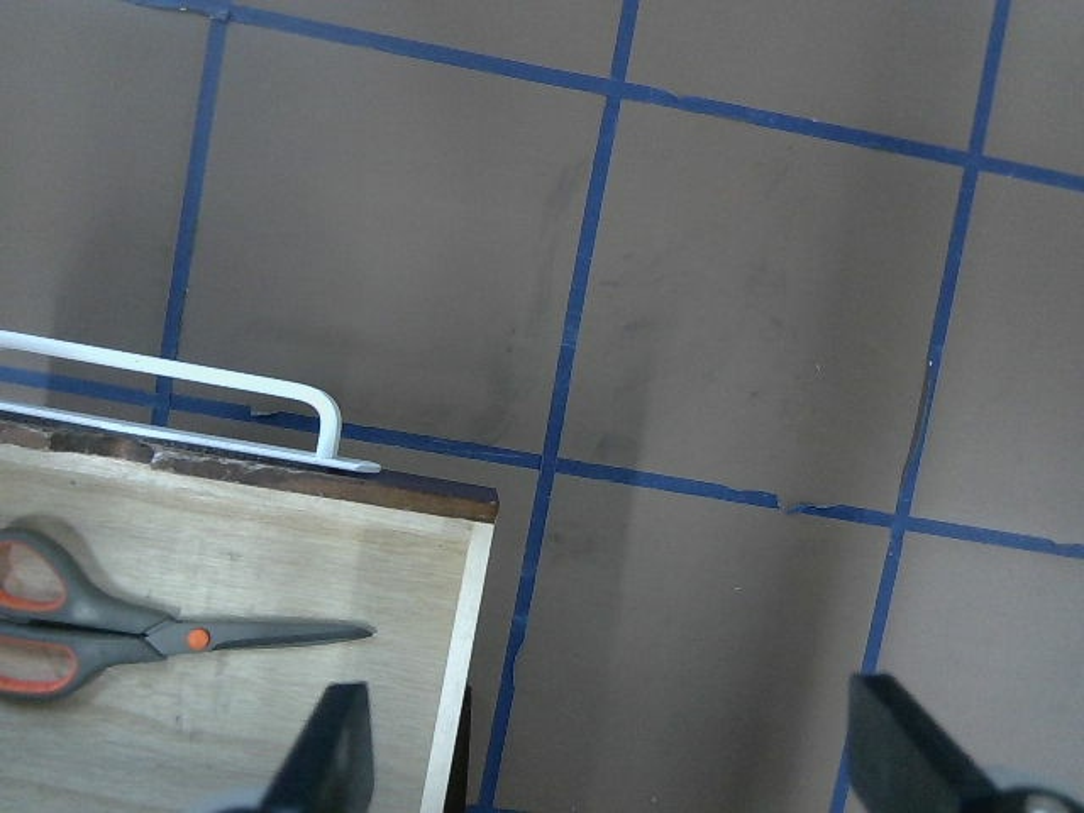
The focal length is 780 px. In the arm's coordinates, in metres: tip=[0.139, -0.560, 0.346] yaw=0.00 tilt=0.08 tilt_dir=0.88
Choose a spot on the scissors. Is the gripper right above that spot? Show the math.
Scissors: at (65, 630)
Spot straight below the gripper: (537, 482)
Error right in the image ≈ -0.228 m
Error up in the image ≈ -0.049 m
Image right, in the arm's axes = (cos(yaw), sin(yaw)) = (cos(0.00), sin(0.00)) = (1.000, 0.000)
Image up, in the arm's axes = (-sin(yaw), cos(yaw)) = (0.000, 1.000)
Move = error right * image right + error up * image up = -0.228 * (1.000, 0.000) + (-0.049) * (0.000, 1.000) = (-0.228, -0.049) m
Target = tip + move = (0.139, -0.560) + (-0.228, -0.049) = (-0.089, -0.609) m
Distance to move = sqrt((-0.228)^2 + (-0.049)^2) = 0.233 m
Lined up (within 0.02 m)? 0.233 >= 0.02, so no
